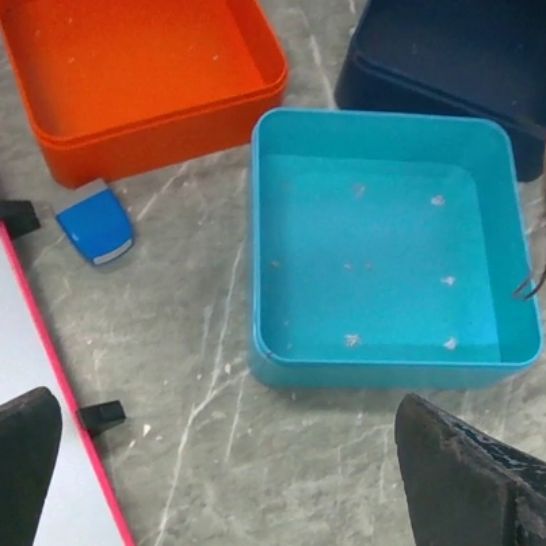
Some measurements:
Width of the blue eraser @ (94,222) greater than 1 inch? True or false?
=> True
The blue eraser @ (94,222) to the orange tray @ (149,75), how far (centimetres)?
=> I get 14.8 centimetres.
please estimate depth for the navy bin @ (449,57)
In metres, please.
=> I'd say 0.503 metres.
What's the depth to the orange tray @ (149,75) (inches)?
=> Roughly 18.4 inches.
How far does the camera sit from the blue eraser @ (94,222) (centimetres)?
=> 40.3 centimetres.
